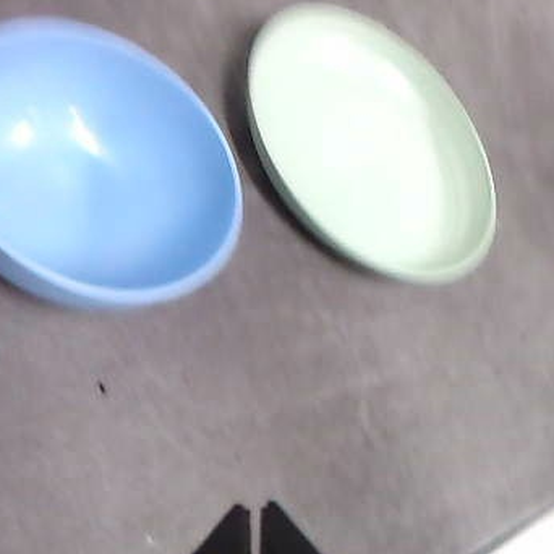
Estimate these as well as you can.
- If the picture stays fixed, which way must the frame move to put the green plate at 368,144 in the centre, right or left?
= right
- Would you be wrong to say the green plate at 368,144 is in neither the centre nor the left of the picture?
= no
